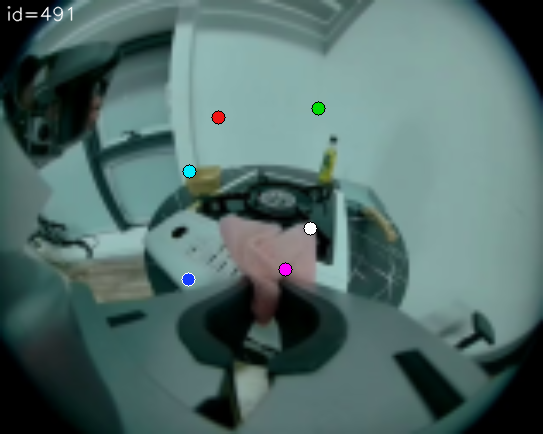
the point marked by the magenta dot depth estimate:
3.9 inches
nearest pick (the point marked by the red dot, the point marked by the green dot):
the point marked by the red dot
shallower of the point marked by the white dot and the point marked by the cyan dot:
the point marked by the white dot
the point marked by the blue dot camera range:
4.3 inches
